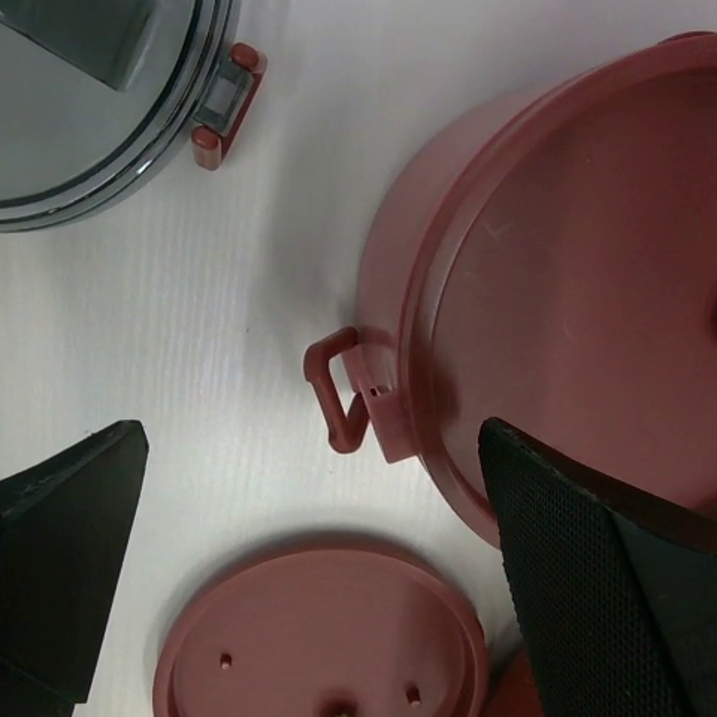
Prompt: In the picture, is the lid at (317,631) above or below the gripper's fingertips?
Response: below

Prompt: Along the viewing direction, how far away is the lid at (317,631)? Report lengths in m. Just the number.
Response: 0.253

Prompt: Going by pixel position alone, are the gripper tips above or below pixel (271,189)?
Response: below

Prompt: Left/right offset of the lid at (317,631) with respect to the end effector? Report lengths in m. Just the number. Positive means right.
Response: +0.005

